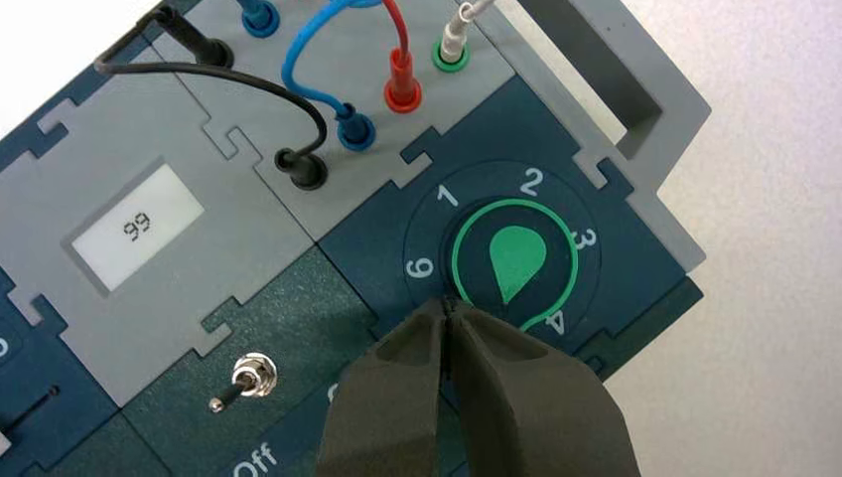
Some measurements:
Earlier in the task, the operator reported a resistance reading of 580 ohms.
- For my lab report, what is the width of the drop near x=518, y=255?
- approximately 1.7 centimetres
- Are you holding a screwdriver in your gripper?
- No, I don't see a screwdriver in my gripper.
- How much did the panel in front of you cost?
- I can't tell from the photo.
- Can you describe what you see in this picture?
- My dark gripper is over a grey and dark blue panel with a numbered dial, a toggle switch, a small display and several coloured cables plugged into sockets.
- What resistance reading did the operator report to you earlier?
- 580 ohms
